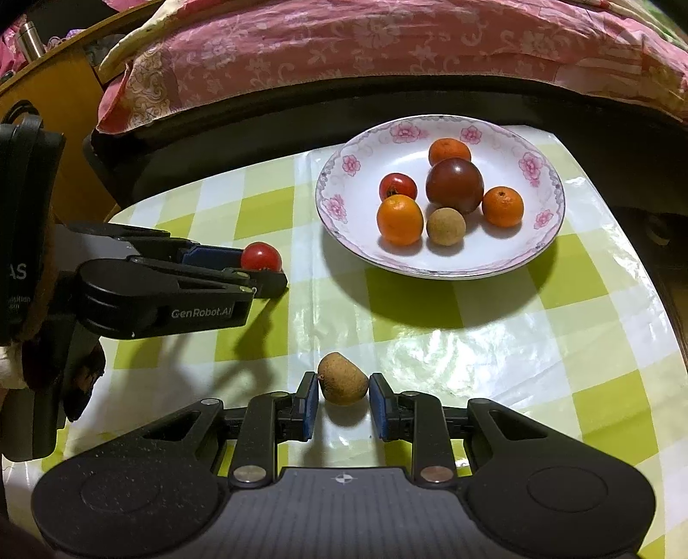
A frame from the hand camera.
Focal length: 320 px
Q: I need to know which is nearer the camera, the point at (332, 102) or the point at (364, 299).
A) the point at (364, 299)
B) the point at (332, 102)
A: A)
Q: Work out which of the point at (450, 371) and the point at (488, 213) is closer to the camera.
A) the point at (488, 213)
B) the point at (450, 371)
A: B)
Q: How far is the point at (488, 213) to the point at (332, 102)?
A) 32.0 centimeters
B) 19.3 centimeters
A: B)
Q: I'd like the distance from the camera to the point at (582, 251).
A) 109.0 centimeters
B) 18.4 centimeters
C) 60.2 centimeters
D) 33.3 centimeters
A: B)
